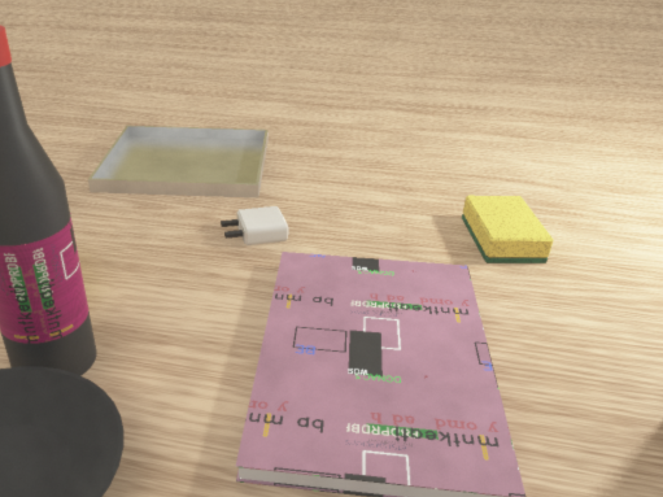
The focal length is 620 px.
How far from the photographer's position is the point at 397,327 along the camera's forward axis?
472 millimetres

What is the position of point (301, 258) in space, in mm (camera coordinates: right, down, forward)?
(-27, 9, 547)

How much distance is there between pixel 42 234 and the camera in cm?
35.8

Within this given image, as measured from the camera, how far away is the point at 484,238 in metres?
0.589

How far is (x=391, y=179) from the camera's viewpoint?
73.4cm

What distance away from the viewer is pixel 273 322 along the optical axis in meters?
0.467

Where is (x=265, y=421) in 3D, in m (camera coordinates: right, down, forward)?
(-0.042, 0.108, 0.382)

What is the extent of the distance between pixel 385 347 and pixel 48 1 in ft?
5.050

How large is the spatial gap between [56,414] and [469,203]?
43.2cm

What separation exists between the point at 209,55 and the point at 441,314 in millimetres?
867

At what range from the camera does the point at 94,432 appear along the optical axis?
36.3 cm

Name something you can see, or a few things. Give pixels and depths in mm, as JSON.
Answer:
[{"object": "bottle", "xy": [18, 213], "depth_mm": 343}, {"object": "plug", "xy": [258, 226], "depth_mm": 582}, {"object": "book", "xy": [379, 387], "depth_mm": 415}, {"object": "tray", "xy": [183, 162], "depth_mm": 738}]

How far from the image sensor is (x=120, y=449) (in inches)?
13.45

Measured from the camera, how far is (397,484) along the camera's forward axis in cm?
35.0
